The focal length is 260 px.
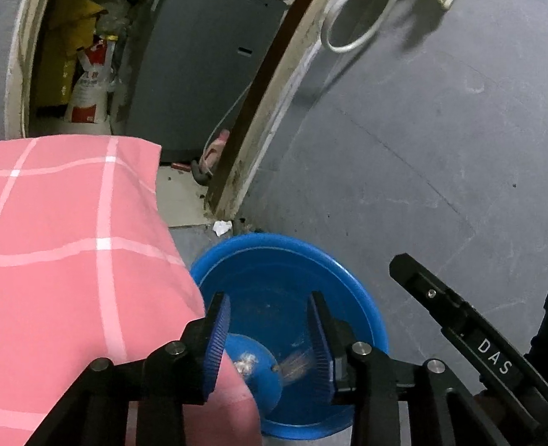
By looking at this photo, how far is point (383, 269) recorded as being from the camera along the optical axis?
0.63 meters

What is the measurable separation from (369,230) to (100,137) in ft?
2.07

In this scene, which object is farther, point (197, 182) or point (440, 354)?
point (197, 182)

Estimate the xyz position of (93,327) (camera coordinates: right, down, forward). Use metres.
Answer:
(-0.092, 0.053, 0.100)

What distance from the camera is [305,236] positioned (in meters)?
0.83

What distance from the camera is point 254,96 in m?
0.76

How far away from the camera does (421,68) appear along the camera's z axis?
0.48 metres

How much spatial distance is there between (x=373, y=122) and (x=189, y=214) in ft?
2.38

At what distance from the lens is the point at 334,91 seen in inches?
27.44

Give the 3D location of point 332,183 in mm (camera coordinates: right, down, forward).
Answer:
(173, -118, 741)

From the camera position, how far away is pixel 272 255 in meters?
0.37

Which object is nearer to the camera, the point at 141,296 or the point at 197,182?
the point at 141,296

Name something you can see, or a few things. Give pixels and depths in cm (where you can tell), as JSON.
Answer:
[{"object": "blue basin", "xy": [353, 283], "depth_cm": 36.7}, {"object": "grey wall", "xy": [453, 139], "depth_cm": 46.0}, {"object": "pink checked cloth", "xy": [41, 269]}, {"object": "crumpled white-and-red wrapper", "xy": [245, 361], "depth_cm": 46.1}]

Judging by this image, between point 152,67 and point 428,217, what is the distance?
97.4 cm

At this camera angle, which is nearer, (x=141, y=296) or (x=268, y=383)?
(x=141, y=296)

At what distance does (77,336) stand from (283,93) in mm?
761

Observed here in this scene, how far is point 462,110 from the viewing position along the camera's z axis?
42.9 cm

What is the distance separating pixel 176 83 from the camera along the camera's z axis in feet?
2.71
